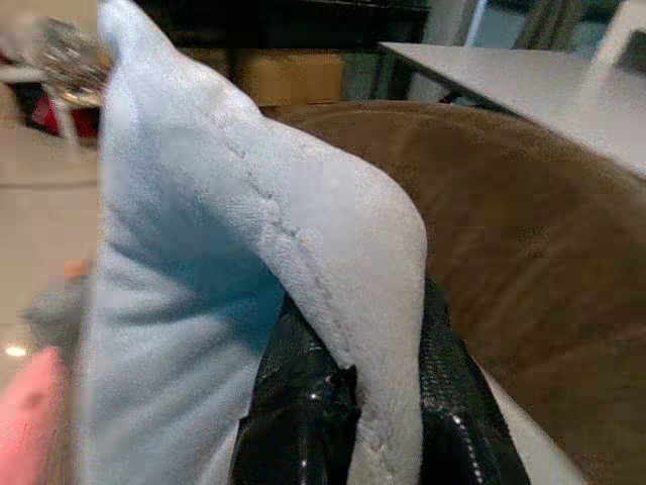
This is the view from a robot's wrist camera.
Question: distance camera pixel <118, 270>
Answer in cm. Answer in a sentence.
Answer: I'd estimate 12.0 cm.

Question: Does pixel <282, 156> sit beyond the 20 cm mark from the camera? Write 1 for yes and 0 for no.
Answer: 0

Question: Which one is closer up, pixel <323, 255> or pixel <140, 381>? Answer in a sentence.
Answer: Pixel <323, 255> is nearer the lens.

Question: In the actual world, pixel <138, 232> is how far from pixel <323, 255> in cm? Tell me briefly.
Answer: Just about 7.3 cm.

Question: Depth of pixel <148, 462> from the viewer in cm? Tell me briefly.
Answer: Around 10.8 cm.

